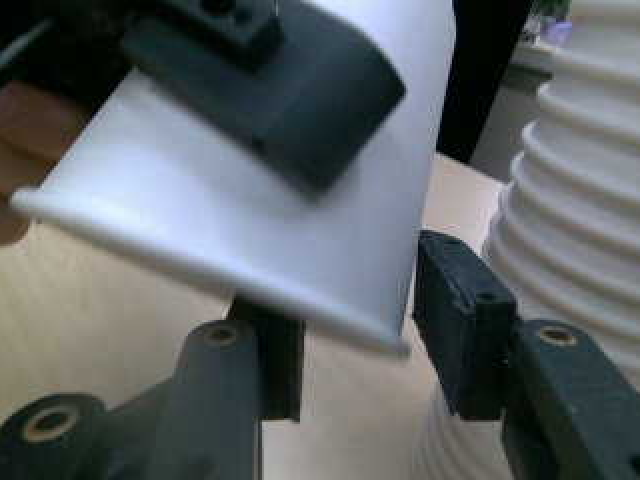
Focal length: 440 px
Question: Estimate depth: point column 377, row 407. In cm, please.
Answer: In camera coordinates, point column 377, row 407 has a depth of 25.9 cm.

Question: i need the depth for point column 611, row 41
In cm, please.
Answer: From where the picture was taken, point column 611, row 41 is about 11.5 cm away.

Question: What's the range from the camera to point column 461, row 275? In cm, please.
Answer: Point column 461, row 275 sits 8.3 cm from the camera.

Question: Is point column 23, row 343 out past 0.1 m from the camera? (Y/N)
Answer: Y

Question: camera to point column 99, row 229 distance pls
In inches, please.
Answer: From where the picture was taken, point column 99, row 229 is about 3.0 in away.

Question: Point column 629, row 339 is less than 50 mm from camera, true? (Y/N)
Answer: N

